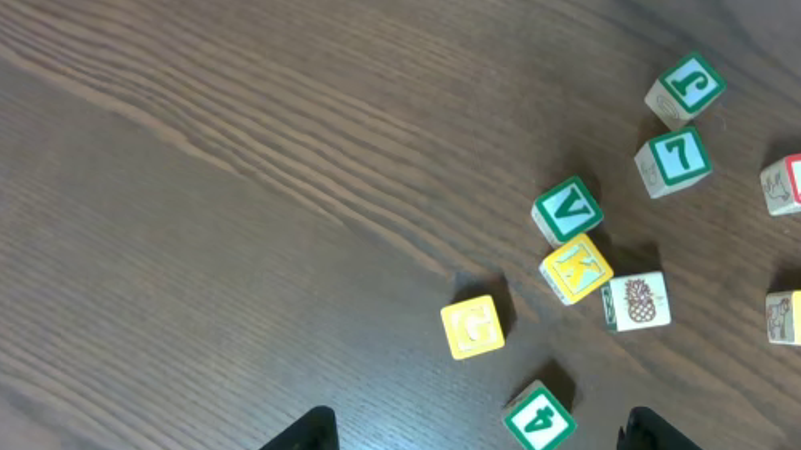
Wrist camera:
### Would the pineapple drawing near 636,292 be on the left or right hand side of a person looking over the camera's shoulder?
right

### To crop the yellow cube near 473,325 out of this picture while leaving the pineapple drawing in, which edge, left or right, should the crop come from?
left

